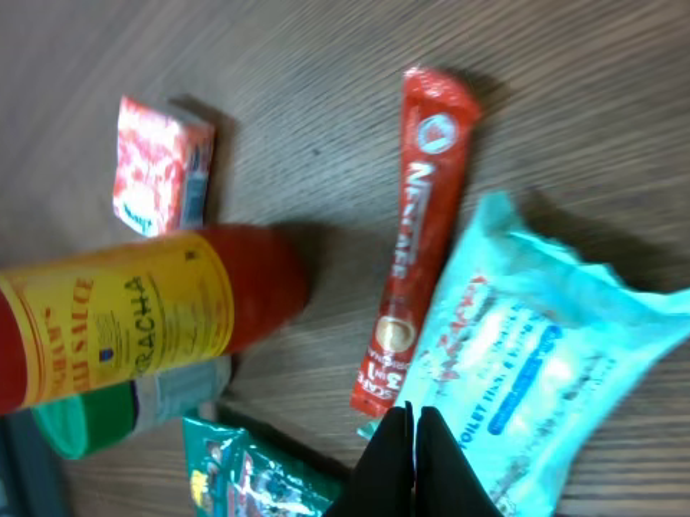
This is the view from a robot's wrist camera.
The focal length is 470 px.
Question: Assuming identical actual sizes, which would cover fewer pixels: the green pouch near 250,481 or the bottle near 78,323?
a) the green pouch b) the bottle
Answer: a) the green pouch

Question: Pulled directly away from the camera, would the green pouch lead the way ahead of the bottle near 78,323?
a) yes b) no
Answer: a) yes

Question: Which way, right or left in the camera's view, would the green pouch move if kicked on the side turned away from the bottle near 78,323?
a) left b) right
Answer: a) left

Question: If x increases rightward in the image, is the image x of the green pouch minus the image x of the bottle near 78,323 negative or positive?
a) negative b) positive
Answer: b) positive

